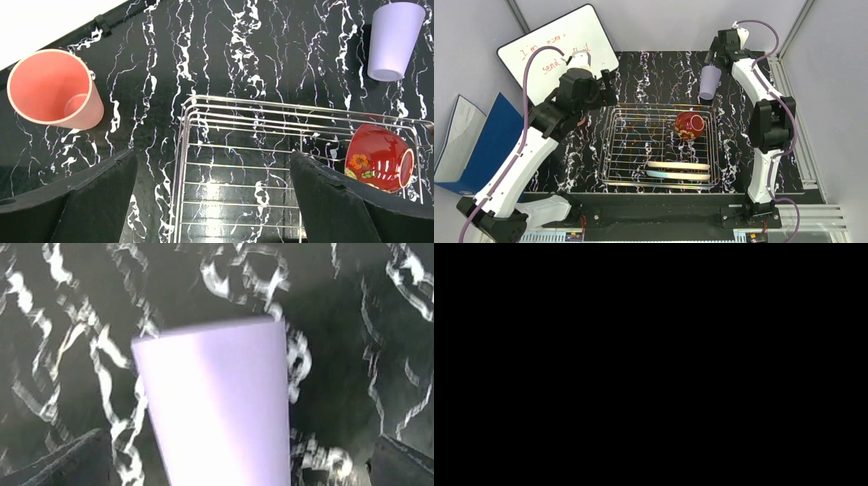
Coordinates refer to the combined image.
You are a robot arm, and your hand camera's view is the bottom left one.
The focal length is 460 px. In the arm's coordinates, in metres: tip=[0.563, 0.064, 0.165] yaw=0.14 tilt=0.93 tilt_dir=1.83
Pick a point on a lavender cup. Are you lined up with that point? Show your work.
Lavender cup: at (214, 452)
Where the gripper would land if lowered straight down: (267, 432)
Offset right in the image ~ -0.025 m
Offset up in the image ~ -0.010 m
Image right, in the arm's axes = (cos(yaw), sin(yaw)) = (cos(0.14), sin(0.14)) = (0.990, 0.140)
Image up, in the arm's axes = (-sin(yaw), cos(yaw)) = (-0.140, 0.990)
Move = offset right * image right + offset up * image up = -0.025 * (0.990, 0.140) + (-0.010) * (-0.140, 0.990) = (-0.023, -0.013) m
Goal = tip + move = (0.563, 0.064) + (-0.023, -0.013) = (0.540, 0.051) m
Length of the move = sqrt((-0.023)**2 + (-0.013)**2) = 0.026 m
Lined up (within 0.02 m)? 0.026 >= 0.02, so no
